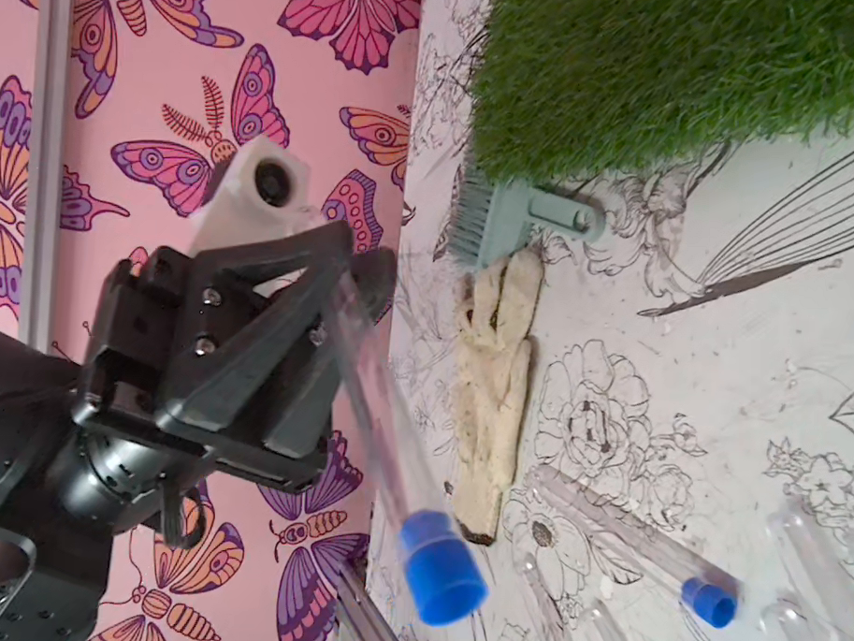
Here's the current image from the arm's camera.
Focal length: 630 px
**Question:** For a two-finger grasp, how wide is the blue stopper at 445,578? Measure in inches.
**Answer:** 0.6 in

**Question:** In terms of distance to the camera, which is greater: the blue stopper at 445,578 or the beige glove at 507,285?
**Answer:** the beige glove

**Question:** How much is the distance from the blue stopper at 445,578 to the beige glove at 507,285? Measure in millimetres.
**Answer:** 361 mm

